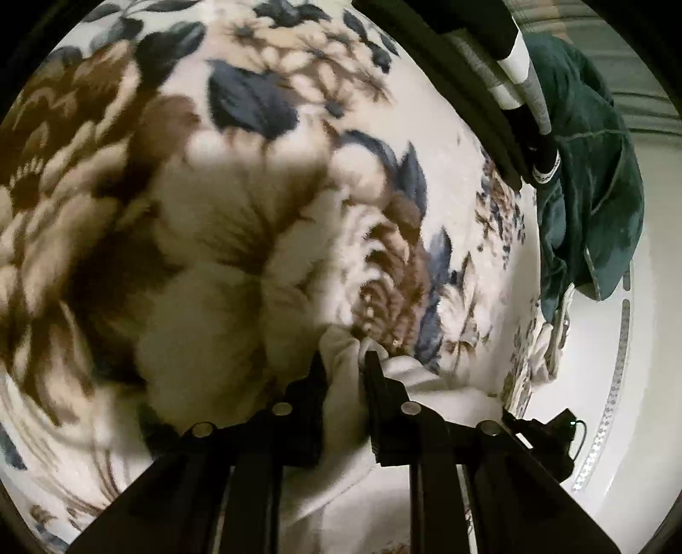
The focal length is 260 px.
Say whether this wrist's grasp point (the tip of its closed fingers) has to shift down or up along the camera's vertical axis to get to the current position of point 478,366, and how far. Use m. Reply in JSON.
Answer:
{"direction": "down", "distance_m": 0.053}

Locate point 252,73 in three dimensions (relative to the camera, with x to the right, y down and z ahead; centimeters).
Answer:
(-4.0, -9.4, 8.1)

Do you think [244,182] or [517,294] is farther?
[517,294]

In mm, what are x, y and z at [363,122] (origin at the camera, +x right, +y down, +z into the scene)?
(12, -93, 127)

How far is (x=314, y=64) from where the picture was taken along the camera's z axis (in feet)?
0.327

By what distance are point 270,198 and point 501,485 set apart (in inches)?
4.93

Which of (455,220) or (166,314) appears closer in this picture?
(166,314)

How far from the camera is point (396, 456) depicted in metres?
0.066

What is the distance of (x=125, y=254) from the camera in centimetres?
6.5

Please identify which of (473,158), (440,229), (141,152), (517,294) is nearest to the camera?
(141,152)

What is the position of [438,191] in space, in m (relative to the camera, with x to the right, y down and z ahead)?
(0.075, -0.075, 0.183)

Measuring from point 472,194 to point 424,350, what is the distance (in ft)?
0.518

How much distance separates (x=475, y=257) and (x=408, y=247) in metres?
0.107

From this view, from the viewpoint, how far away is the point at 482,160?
234 millimetres

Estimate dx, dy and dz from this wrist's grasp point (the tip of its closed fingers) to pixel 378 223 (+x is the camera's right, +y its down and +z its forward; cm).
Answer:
(2.0, -7.1, 1.2)

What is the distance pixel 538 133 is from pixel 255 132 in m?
0.274

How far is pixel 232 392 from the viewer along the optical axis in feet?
0.309

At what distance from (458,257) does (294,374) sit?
0.166 metres

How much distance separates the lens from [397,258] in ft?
0.512

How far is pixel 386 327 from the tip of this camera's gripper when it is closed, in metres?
0.037

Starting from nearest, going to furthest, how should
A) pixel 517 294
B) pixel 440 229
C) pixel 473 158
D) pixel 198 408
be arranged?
pixel 198 408
pixel 440 229
pixel 473 158
pixel 517 294

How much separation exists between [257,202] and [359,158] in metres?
0.064

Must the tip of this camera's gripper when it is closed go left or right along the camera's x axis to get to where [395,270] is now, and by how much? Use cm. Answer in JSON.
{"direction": "right", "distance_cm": 3.2}

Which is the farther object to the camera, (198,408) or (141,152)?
(198,408)

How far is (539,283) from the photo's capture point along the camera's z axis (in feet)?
1.455

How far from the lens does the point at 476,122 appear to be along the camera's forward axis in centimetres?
20.4

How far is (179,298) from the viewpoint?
0.259ft
